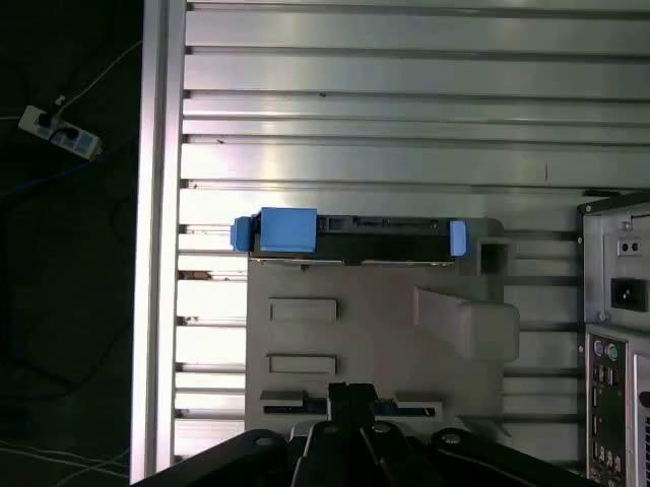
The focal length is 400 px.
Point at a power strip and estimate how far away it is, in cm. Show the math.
Pixel: (61, 133)
Edges: (23, 113), (102, 149)
Size in pixels = √((102 - 23)² + (149 - 113)²) = 87 px
Actual size ≈ 24.5 cm
Distance = focal length · actual size / size in pixels = 400 · 24.5 / 87 = 112.6 cm
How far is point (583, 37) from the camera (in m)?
0.354
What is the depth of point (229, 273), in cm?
35.1
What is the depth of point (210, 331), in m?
0.348
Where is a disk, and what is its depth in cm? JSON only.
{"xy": [377, 230], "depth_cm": 19.5}
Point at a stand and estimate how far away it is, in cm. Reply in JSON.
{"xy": [377, 335], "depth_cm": 33.9}
